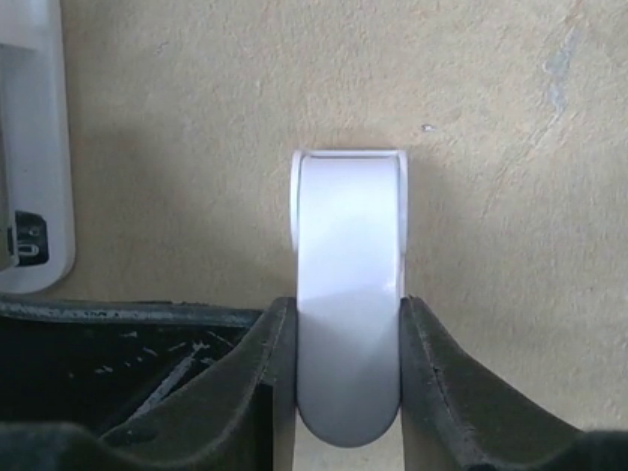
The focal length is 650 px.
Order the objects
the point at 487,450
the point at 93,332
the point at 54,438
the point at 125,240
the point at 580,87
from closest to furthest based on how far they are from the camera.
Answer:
the point at 54,438, the point at 487,450, the point at 93,332, the point at 580,87, the point at 125,240

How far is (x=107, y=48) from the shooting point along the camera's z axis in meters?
0.173

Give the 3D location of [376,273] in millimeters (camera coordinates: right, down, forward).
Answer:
(14, 8, 137)

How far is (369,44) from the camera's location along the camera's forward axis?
165 millimetres

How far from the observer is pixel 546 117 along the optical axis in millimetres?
164

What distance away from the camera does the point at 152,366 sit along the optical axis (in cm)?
14.3

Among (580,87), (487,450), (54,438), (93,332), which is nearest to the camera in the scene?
(54,438)

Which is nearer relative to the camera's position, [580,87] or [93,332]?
[93,332]

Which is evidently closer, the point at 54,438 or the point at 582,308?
the point at 54,438

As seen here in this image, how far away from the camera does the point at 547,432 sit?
0.074 metres

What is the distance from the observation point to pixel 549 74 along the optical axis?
0.162 metres

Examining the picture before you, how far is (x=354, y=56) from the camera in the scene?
0.546ft

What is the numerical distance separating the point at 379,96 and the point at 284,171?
3.2 centimetres

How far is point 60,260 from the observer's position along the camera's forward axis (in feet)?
0.577

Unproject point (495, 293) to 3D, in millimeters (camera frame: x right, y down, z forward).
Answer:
(49, 16, 174)

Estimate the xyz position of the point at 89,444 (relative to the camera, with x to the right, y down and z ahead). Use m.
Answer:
(-0.013, 0.012, 0.039)

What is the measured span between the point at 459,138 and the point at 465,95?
0.44 inches

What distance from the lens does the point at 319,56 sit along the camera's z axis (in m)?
0.167

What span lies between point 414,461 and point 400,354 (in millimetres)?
30

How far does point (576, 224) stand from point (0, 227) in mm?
144

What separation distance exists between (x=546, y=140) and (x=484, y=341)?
0.185ft
